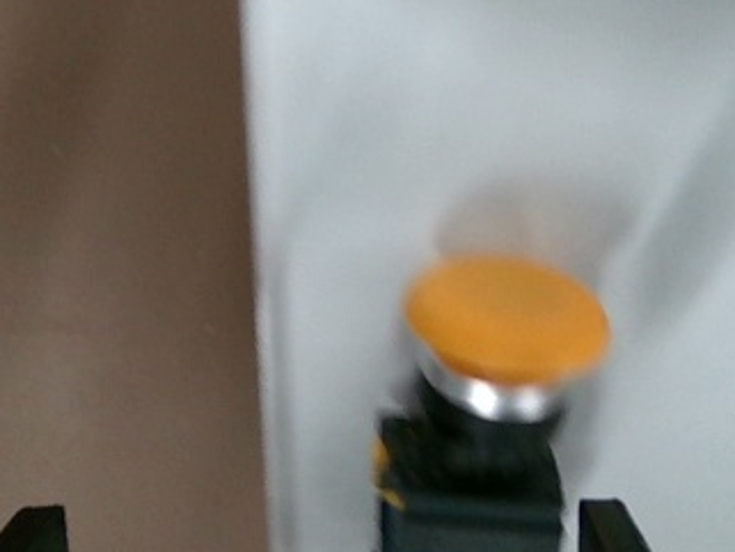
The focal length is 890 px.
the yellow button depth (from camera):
18cm
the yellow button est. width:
3cm
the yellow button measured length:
4cm
